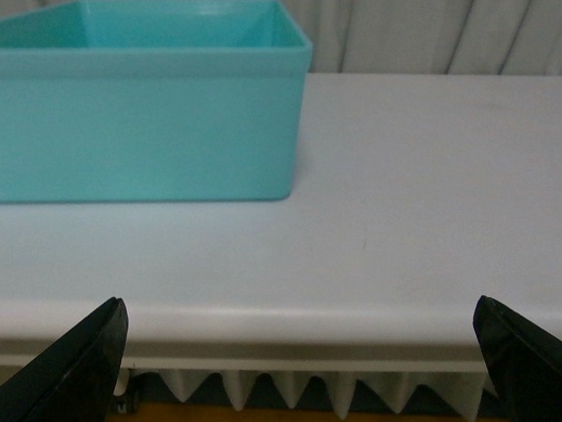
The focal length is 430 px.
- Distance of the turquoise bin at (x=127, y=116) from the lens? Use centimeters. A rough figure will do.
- Approximately 28 centimeters
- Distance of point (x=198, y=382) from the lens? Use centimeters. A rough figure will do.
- Approximately 87 centimeters
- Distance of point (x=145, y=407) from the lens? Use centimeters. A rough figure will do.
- Approximately 88 centimeters
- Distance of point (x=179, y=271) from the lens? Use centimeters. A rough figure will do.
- Approximately 27 centimeters
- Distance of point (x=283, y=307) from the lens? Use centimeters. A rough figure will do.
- Approximately 25 centimeters
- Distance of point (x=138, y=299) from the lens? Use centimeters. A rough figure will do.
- Approximately 25 centimeters
